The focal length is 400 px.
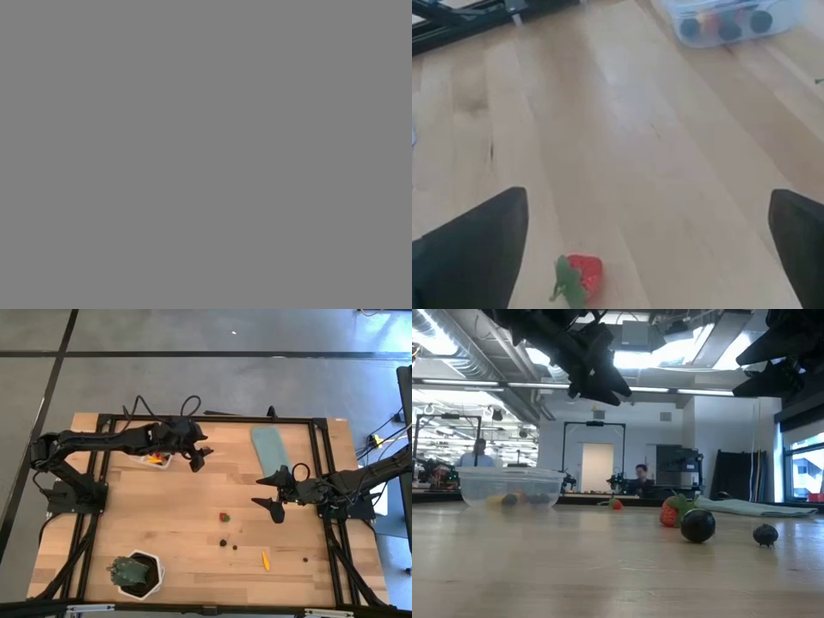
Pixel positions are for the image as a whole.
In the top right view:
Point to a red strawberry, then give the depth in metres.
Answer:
(579, 280), 0.271 metres

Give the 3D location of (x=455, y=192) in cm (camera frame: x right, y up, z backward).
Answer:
(-16.2, -3.8, -39.3)

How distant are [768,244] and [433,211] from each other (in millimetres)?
303

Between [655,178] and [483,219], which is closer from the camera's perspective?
[483,219]

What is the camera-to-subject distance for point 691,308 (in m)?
0.27

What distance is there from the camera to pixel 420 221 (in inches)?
14.88

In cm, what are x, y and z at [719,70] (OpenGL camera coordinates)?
(11.2, 9.3, -43.6)

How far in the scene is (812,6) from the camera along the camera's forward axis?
0.48m

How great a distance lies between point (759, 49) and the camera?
447mm

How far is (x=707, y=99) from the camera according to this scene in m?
0.41

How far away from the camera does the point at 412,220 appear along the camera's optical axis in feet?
1.25

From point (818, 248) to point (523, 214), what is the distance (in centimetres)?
7.4

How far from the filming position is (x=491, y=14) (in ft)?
2.02

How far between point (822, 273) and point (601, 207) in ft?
0.87

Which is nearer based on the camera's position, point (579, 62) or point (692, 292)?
point (692, 292)

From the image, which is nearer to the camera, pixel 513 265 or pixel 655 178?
pixel 513 265

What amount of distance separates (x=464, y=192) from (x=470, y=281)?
13.36 inches

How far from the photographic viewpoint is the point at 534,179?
0.38 metres
